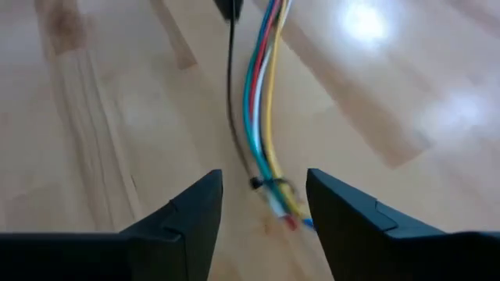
Say whether I should move up or down, in my camera's view, to point at the ziptie at (264, 185). down
What's the forward offset of the ziptie at (264, 185) from the fingertips along the tool axis in mm? 66
